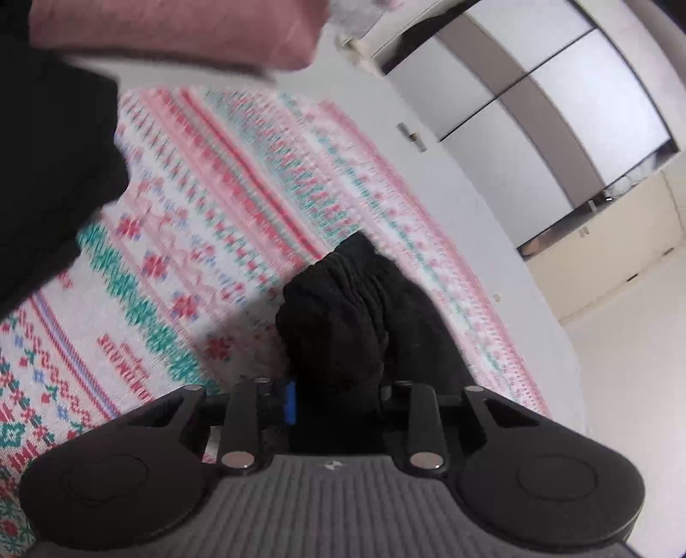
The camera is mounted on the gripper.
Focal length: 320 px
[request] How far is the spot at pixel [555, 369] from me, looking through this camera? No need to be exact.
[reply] approx. 781 millimeters
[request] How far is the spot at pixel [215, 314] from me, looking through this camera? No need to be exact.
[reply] approx. 188 millimeters
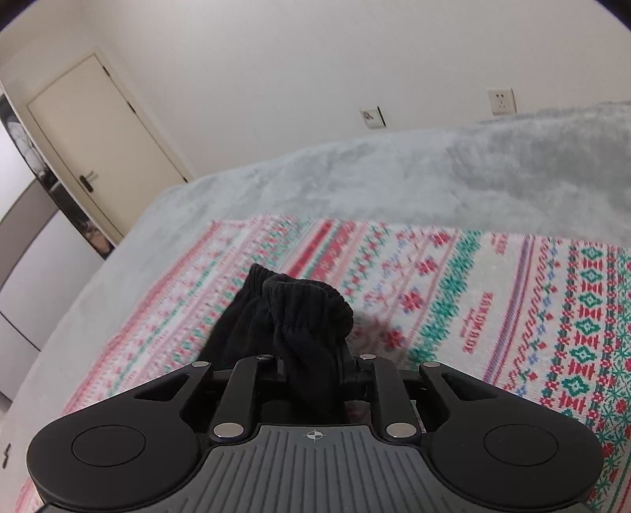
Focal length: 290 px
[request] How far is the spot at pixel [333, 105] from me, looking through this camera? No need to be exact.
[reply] approx. 1085 millimeters
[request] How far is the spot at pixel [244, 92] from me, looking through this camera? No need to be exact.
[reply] approx. 1271 millimeters
